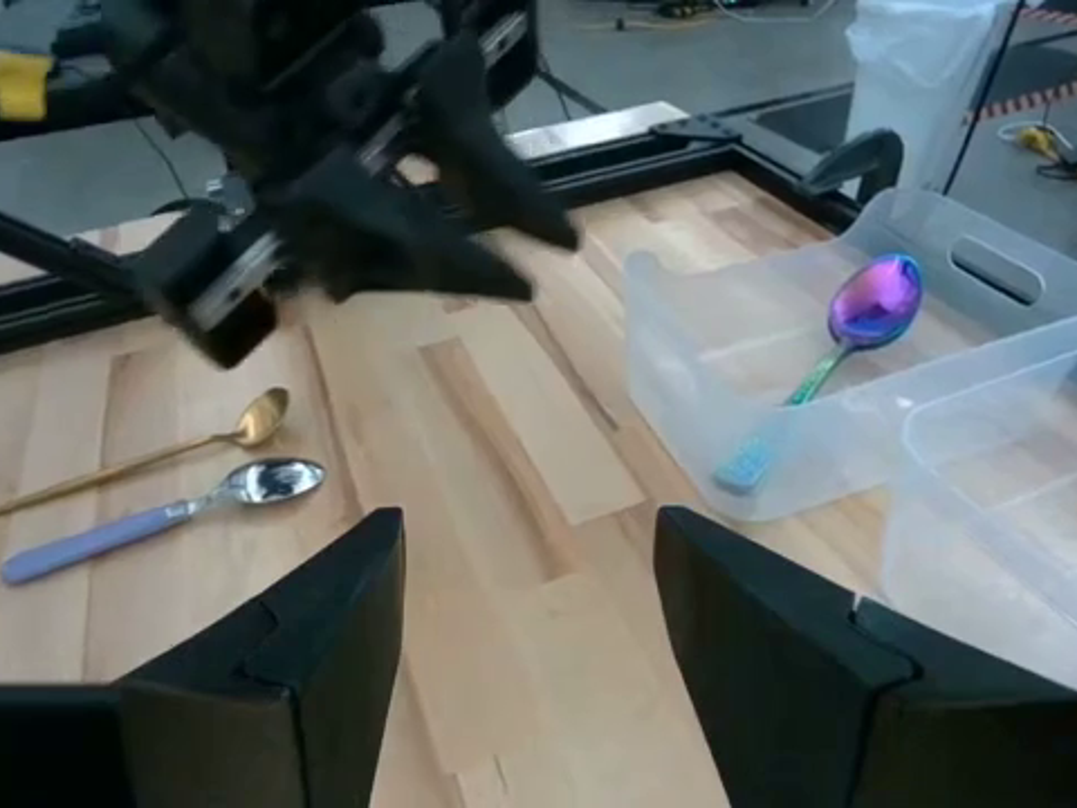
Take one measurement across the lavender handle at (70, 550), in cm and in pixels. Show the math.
Real size: about 9.6 cm
Opposite edges: (1, 574), (192, 510)
Size in pixels = sqrt((192 - 1)^2 + (574 - 510)^2) = 201 px
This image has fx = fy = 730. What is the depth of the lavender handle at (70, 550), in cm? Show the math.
Distance from the camera = focal length * real size / size in pixels = 730 * 9.6 / 201 = 34.9 cm
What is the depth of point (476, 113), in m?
0.248
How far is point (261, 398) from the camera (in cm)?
42.4
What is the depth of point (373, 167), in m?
0.249
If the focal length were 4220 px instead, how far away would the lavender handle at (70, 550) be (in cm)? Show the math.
Distance from the camera = focal length * real size / size in pixels = 4220 * 9.6 / 201 = 201.6 cm
